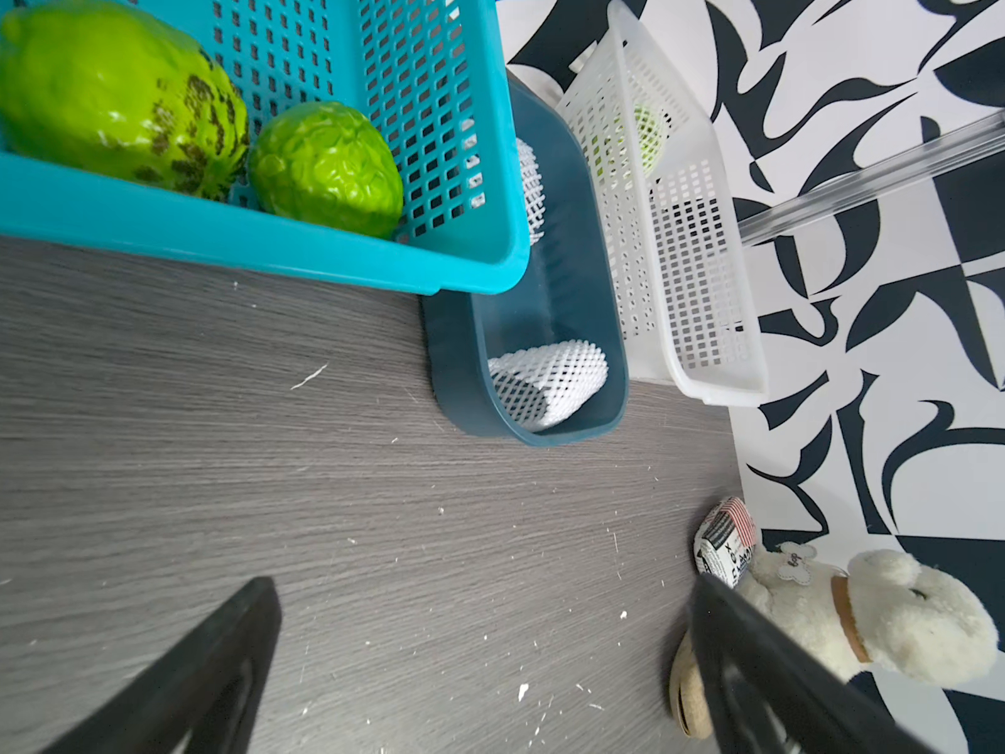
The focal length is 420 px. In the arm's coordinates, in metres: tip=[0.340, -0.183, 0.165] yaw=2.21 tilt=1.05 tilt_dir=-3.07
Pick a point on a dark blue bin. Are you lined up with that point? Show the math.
Dark blue bin: at (559, 305)
Where the gripper would land if lowered vertically: (262, 565)
Gap right in the picture ≈ 0.210 m
Gap up in the picture ≈ 0.189 m
Picture right, in the arm's axes = (cos(yaw), sin(yaw)) = (cos(2.21), sin(2.21)) = (-0.597, 0.803)
Picture up, in the arm's axes = (-sin(yaw), cos(yaw)) = (-0.803, -0.597)
Move = gap right × picture right + gap up × picture up = 0.210 × (-0.597, 0.803) + 0.189 × (-0.803, -0.597) = (-0.277, 0.056) m
New position = tip + move = (0.340, -0.183) + (-0.277, 0.056) = (0.063, -0.127) m
Length of the move = √((-0.277)² + 0.056²) = 0.283 m
Lined up (within 0.02 m)? 0.283 ≥ 0.02, so no
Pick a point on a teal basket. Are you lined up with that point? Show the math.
Teal basket: at (408, 61)
Where the gripper would land if lowered vertically: (262, 565)
Gap right in the picture ≈ 0.021 m
Gap up in the picture ≈ 0.262 m
Picture right, in the arm's axes = (cos(yaw), sin(yaw)) = (cos(2.21), sin(2.21)) = (-0.597, 0.803)
Picture up, in the arm's axes = (-sin(yaw), cos(yaw)) = (-0.803, -0.597)
Move = gap right × picture right + gap up × picture up = 0.021 × (-0.597, 0.803) + 0.262 × (-0.803, -0.597) = (-0.223, -0.140) m
New position = tip + move = (0.340, -0.183) + (-0.223, -0.140) = (0.117, -0.323) m
Length of the move = √((-0.223)² + (-0.140)²) = 0.263 m
Lined up (within 0.02 m)? 0.263 ≥ 0.02, so no
